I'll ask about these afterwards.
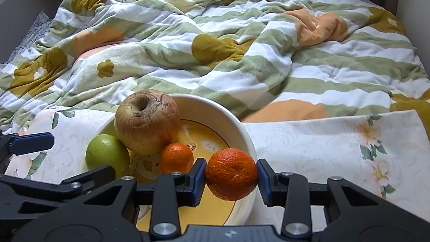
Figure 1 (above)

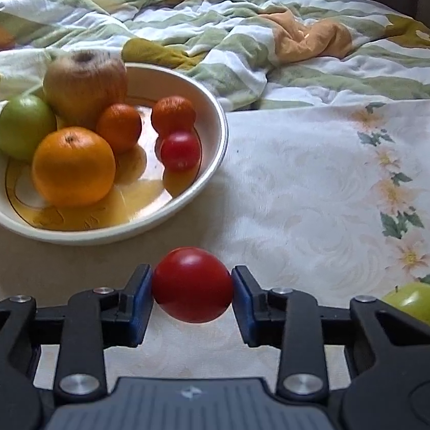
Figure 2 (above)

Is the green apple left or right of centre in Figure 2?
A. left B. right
B. right
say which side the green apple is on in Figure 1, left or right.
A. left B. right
A. left
